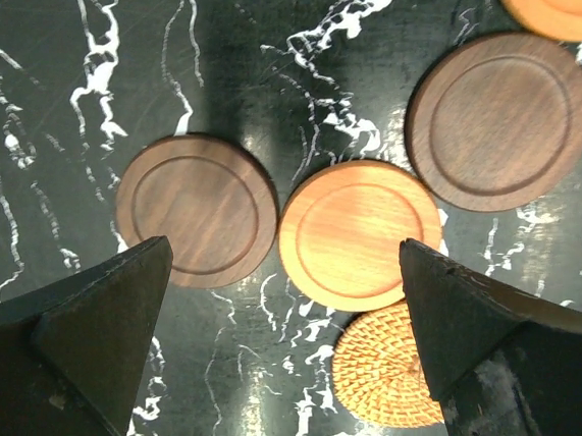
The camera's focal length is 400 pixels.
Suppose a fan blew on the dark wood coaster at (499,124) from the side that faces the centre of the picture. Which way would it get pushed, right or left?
right

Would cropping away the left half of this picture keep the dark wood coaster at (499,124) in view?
yes

